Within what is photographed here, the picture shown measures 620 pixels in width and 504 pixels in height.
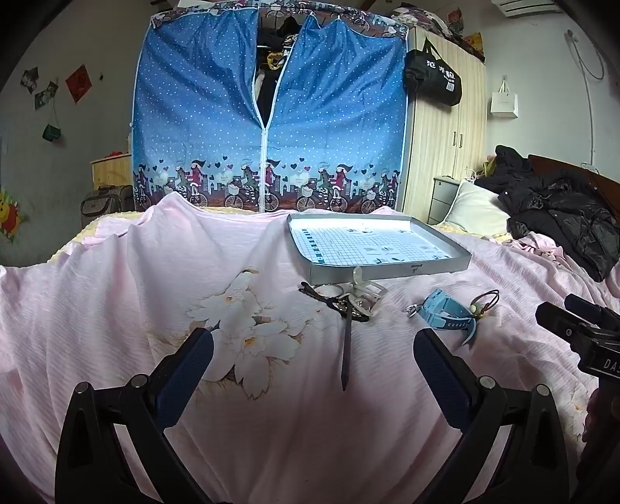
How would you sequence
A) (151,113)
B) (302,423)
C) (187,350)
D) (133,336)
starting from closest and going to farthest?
1. (187,350)
2. (302,423)
3. (133,336)
4. (151,113)

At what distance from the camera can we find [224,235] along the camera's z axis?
0.457m

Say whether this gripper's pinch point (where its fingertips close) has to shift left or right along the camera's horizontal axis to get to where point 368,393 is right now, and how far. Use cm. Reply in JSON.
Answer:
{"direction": "right", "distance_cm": 4.2}

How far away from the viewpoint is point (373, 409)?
0.140 metres

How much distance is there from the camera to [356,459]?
11.3 cm

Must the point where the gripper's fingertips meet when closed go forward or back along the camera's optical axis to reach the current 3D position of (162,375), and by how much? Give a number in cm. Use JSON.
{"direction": "back", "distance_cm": 6.5}

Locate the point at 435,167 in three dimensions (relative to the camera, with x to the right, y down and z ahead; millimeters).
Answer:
(785, -593, 1270)

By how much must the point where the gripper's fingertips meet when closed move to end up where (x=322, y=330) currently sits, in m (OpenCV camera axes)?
(0.011, 0.029, 0.084)

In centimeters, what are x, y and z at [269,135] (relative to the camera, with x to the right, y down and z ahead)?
(-20.0, -60.6, 101.8)

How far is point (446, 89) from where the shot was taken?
0.908 metres

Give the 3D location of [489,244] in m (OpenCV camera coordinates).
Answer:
(0.496, -0.046, 0.527)

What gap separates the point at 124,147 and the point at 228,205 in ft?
2.846

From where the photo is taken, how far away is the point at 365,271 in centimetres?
35.3

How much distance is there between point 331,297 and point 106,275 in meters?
0.311

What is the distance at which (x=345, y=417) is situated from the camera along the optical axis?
13.6 cm

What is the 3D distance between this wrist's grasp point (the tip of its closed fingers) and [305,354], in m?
0.064

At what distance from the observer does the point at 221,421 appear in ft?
0.385

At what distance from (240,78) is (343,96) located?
528mm

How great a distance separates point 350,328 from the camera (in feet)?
0.738

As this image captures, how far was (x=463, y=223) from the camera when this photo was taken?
853 millimetres

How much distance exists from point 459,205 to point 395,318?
917mm

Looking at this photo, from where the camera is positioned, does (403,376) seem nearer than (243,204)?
Yes

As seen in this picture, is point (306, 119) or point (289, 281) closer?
point (289, 281)

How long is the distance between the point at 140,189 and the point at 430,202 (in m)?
1.741

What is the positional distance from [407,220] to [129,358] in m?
0.659

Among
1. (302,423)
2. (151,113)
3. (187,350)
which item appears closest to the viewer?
(187,350)

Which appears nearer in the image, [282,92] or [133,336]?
[133,336]
